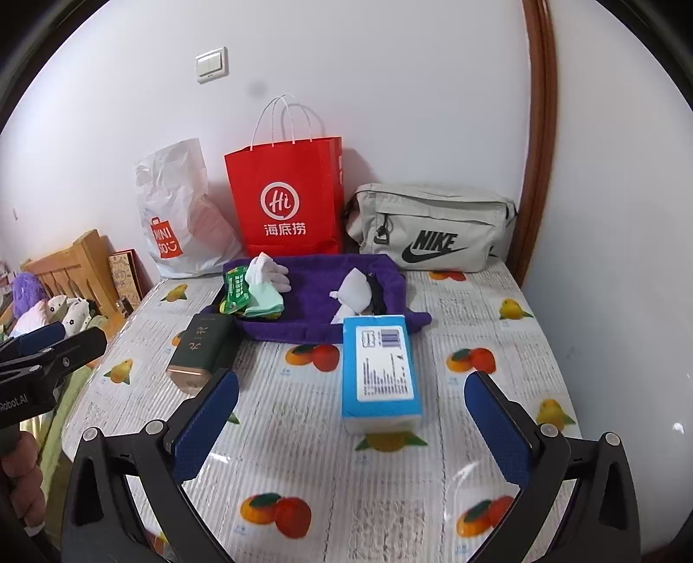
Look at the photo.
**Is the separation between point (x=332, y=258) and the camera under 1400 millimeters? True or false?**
True.

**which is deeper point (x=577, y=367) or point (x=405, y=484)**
Point (x=577, y=367).

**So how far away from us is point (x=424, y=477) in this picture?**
247 millimeters.

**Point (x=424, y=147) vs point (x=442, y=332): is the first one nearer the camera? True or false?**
False.

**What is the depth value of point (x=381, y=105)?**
488 millimeters.

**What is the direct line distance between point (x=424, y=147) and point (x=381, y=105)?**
142 millimeters.

